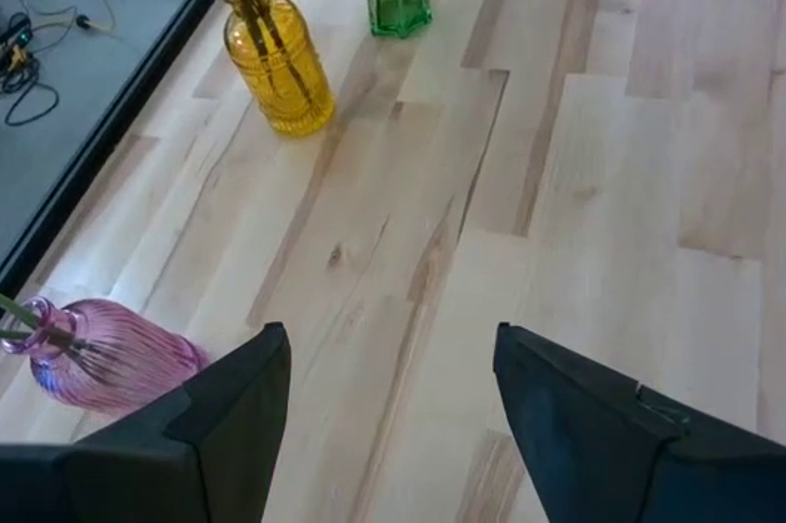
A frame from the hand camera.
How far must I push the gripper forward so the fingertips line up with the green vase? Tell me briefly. Estimated 15.3 inches.
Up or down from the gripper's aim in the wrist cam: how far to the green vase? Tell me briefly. Roughly 4.7 inches up.
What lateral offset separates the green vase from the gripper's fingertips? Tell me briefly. Should be 1.3 inches right.
